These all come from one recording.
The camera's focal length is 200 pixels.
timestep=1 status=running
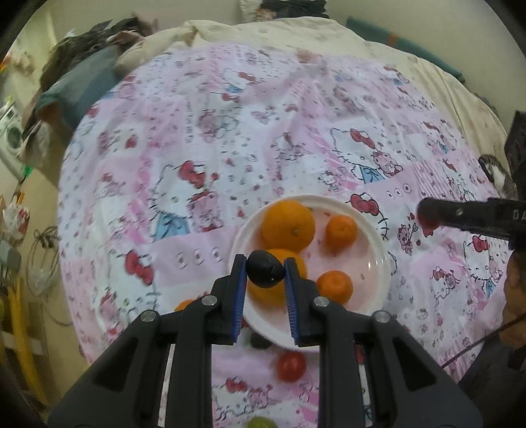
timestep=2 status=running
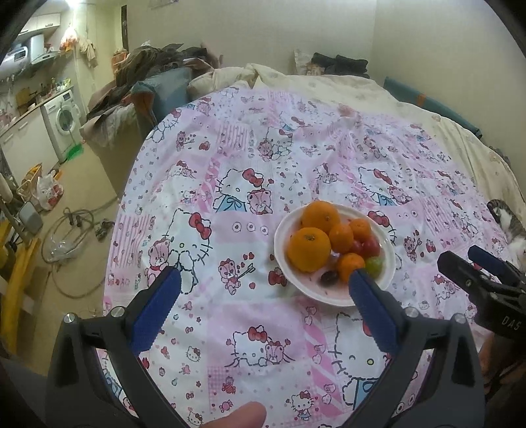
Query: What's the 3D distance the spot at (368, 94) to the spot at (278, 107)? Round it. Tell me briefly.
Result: Around 0.79 m, point to point.
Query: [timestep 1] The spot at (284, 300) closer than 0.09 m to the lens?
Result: no
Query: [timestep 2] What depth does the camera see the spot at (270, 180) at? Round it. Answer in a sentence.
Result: I'd estimate 0.40 m.
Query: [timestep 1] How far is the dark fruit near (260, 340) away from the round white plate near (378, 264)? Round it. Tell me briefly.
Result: Straight line: 0.17 m.
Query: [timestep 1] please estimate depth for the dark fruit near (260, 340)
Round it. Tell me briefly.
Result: 0.19 m, roughly.
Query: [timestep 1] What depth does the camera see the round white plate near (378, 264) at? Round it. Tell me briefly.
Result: Looks like 0.23 m.
